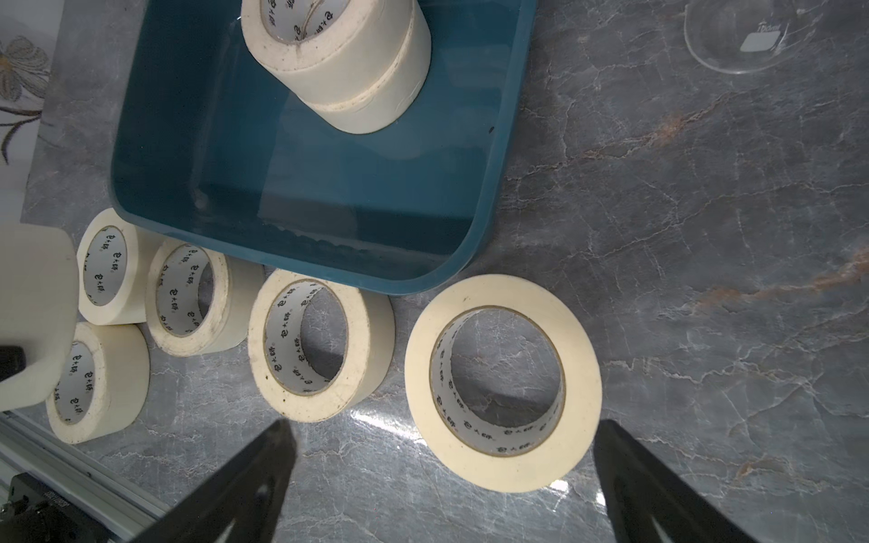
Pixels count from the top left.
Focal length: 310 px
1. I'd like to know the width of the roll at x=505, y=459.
Around 0.113 m across.
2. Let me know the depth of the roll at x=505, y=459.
Maybe 0.173 m.
